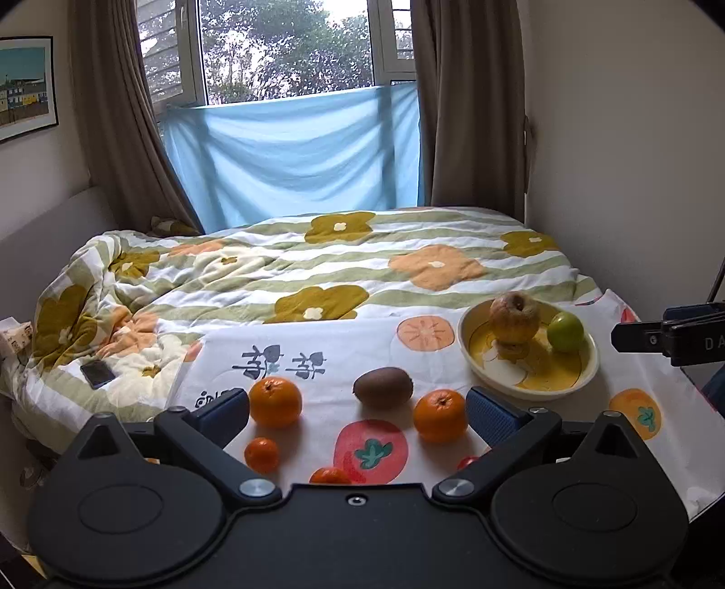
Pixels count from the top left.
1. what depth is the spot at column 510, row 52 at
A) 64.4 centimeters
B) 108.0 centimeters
B
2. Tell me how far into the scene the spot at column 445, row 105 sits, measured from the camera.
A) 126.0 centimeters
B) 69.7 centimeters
A
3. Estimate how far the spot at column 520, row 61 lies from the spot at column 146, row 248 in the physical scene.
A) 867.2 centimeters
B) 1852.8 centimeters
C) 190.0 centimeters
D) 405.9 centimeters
C
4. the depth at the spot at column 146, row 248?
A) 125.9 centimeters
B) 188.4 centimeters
A
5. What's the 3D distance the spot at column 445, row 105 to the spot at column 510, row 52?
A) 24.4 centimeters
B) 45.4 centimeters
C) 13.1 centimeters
B
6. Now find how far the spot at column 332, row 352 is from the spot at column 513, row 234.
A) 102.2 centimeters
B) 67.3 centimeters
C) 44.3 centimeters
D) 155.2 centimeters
A
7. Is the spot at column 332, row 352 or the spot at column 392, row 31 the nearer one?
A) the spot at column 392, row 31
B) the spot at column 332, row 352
B
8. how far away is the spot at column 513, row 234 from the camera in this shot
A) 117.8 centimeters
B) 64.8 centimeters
A
